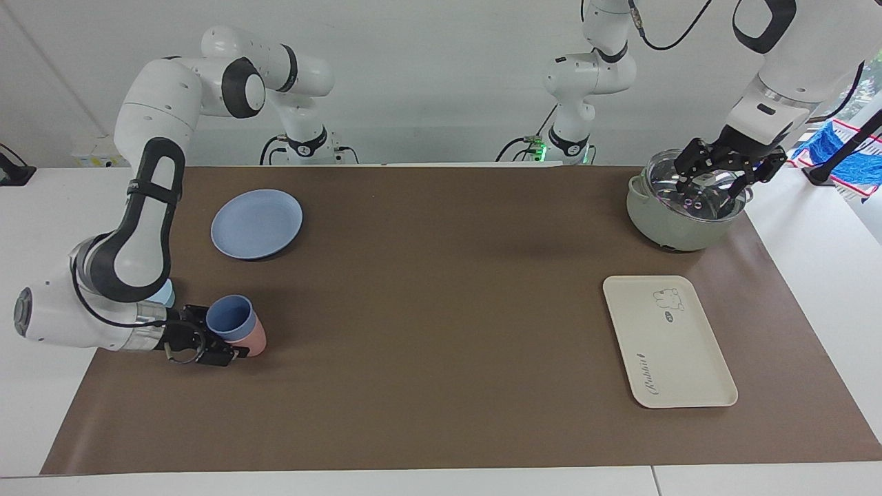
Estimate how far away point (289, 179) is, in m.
1.208
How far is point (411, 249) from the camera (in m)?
1.075
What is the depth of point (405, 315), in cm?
96.8
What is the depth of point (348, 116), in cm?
183.5
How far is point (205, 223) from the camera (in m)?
1.094
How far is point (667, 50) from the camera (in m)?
1.663
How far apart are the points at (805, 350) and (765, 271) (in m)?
0.206
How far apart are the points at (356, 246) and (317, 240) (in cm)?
10.4
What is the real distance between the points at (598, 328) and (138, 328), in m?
0.886
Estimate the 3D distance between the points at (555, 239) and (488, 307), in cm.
27.5
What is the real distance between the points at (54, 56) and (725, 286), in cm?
231.0
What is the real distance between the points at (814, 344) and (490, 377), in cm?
73.7
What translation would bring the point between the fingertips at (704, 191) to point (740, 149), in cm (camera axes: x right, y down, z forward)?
-2.0, -4.7, -11.7
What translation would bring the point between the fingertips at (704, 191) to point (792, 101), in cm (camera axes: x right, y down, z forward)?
-1.1, -8.8, -19.8
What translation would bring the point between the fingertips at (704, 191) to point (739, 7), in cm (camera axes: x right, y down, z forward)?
-5.0, -23.2, -15.6
